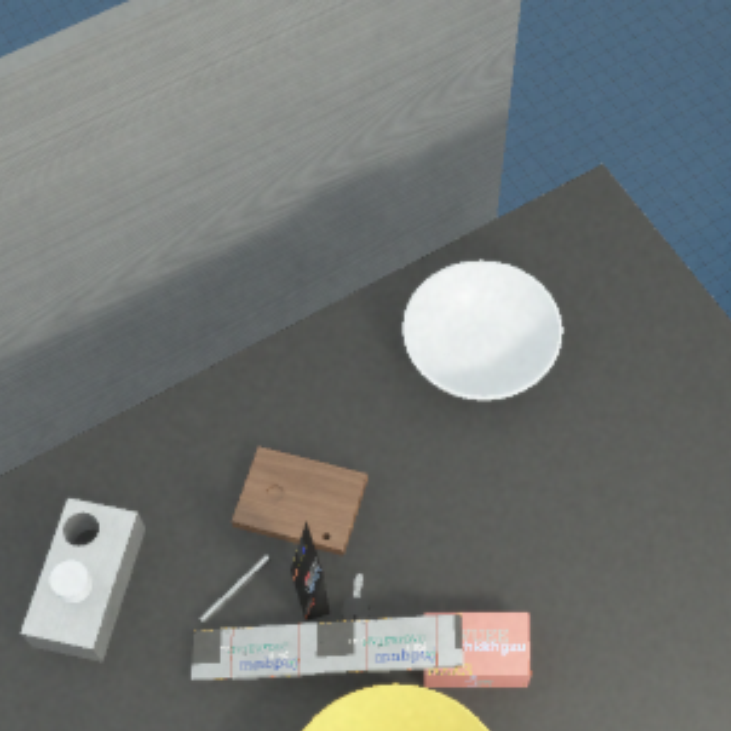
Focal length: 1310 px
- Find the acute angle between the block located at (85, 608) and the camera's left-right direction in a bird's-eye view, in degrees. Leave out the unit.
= 77
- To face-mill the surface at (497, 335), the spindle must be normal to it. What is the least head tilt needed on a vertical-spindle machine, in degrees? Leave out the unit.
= 1
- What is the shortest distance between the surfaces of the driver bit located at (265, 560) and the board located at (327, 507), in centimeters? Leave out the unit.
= 1.9
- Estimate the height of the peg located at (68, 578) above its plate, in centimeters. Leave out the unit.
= 1.9
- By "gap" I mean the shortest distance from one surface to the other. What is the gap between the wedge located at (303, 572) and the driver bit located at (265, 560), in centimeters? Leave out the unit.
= 1.9
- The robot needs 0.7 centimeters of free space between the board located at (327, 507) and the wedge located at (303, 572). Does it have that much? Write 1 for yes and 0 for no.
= 1
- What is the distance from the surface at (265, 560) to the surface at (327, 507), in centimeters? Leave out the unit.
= 7.5
